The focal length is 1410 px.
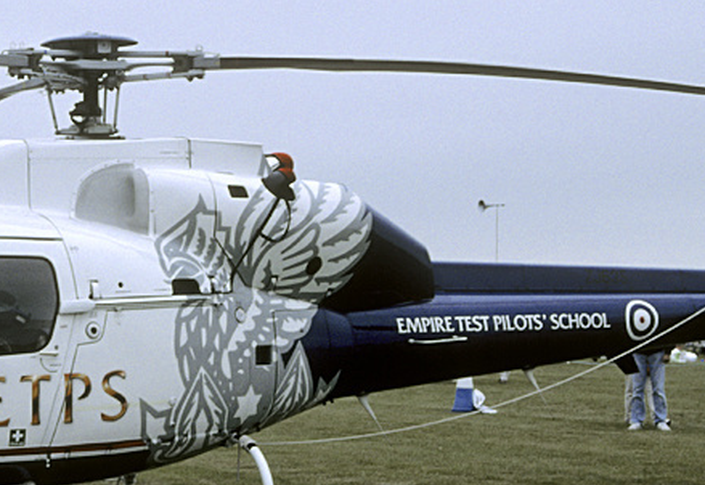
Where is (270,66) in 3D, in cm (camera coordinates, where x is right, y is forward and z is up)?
(-48, 836, 103)

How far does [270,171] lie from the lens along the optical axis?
9.27 m

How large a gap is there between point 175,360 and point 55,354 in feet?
2.74

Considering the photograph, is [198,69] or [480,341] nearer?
[198,69]

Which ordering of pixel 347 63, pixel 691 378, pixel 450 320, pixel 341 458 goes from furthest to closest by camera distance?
pixel 691 378 > pixel 341 458 > pixel 450 320 > pixel 347 63

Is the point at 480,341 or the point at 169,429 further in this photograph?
the point at 480,341

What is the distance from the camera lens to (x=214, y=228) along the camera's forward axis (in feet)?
29.2

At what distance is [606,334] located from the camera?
10.9 meters

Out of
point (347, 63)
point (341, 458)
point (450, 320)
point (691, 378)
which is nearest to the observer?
point (347, 63)

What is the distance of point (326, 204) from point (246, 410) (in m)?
1.49

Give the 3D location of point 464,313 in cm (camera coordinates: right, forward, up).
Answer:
(80, 1028, -52)

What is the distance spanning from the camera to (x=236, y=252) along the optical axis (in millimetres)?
9039

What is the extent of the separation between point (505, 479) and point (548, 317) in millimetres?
2798

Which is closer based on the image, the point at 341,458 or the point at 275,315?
the point at 275,315

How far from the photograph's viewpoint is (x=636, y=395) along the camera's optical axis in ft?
61.3

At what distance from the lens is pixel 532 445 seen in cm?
1604

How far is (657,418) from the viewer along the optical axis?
18.5 meters

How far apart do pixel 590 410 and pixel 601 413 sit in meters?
0.67

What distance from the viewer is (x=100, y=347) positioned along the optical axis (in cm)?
830

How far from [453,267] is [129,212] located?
2.79m

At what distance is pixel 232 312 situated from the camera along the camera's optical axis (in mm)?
8996

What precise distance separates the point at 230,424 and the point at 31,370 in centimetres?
153

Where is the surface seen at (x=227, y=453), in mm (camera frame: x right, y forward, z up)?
(-1393, 15616, -2355)
